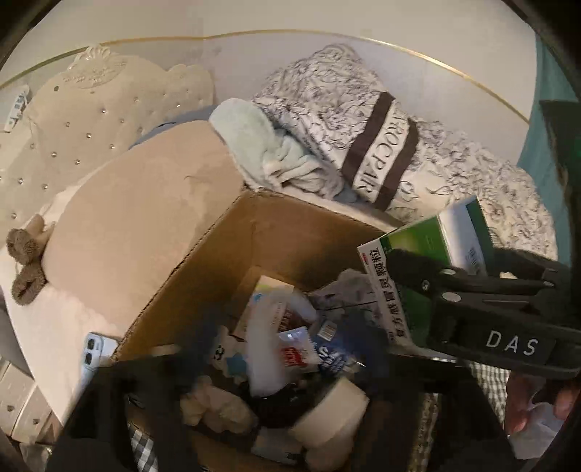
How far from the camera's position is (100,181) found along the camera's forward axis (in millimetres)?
306

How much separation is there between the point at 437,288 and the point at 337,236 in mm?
197

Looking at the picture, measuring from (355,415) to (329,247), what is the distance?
202 mm

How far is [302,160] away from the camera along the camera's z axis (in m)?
0.51

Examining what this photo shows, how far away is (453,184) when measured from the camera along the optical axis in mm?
394

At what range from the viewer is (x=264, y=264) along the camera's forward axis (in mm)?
356

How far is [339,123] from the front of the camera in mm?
433

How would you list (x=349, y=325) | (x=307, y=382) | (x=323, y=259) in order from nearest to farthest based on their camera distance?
(x=307, y=382) → (x=349, y=325) → (x=323, y=259)

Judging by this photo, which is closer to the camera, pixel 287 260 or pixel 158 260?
pixel 158 260

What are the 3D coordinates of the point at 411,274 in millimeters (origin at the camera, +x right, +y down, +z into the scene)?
(64, 13, 97)

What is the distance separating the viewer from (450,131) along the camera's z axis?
1.673ft

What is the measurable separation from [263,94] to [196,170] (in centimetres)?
62.2

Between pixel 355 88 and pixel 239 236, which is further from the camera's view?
pixel 355 88

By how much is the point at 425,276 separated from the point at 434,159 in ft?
1.56

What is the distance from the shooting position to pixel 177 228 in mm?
318

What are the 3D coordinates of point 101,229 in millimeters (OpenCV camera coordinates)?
(-285, -31, 267)

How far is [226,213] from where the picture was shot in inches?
9.11

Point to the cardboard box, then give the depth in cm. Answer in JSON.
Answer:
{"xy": [232, 254], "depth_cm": 27.5}
